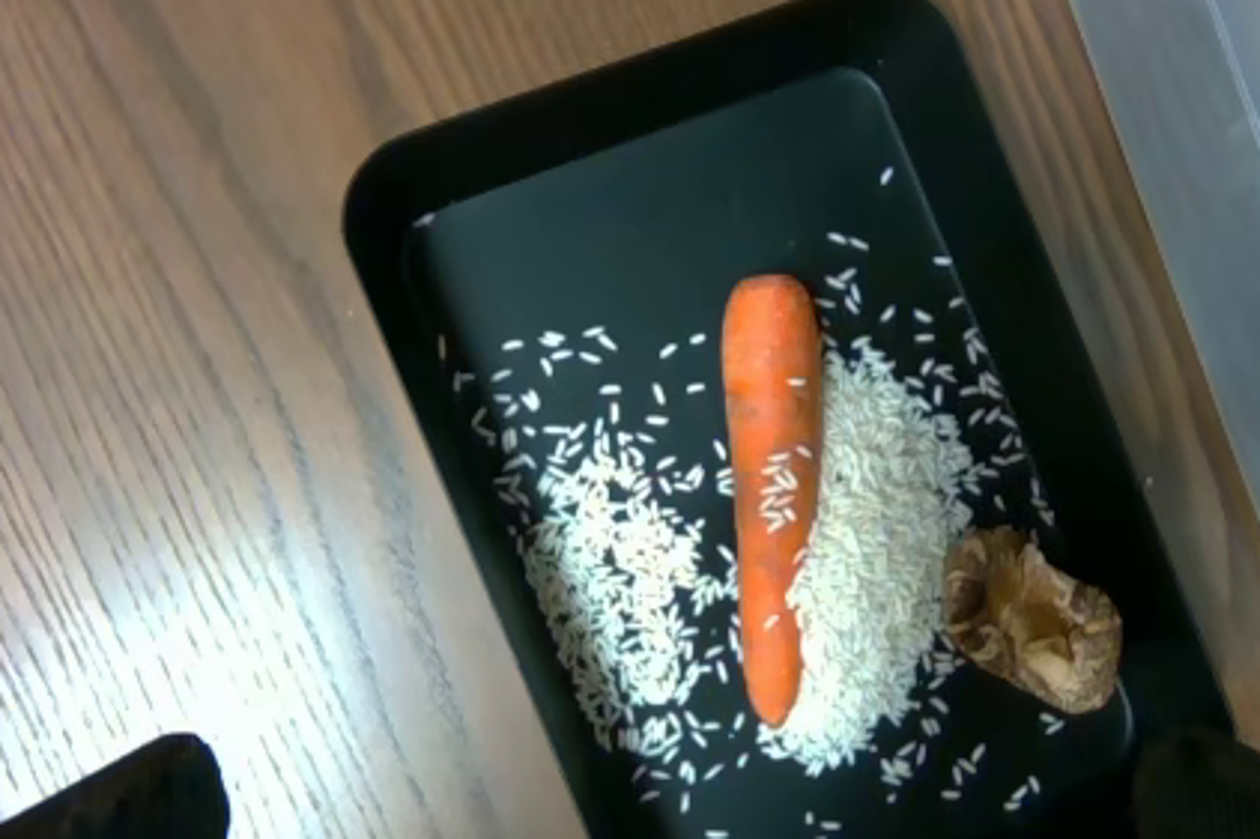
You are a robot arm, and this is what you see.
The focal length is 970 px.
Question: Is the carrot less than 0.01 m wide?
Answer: No

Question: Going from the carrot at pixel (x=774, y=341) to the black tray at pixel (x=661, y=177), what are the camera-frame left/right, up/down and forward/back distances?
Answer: Left 0.034 m, up 0.055 m and forward 0.023 m

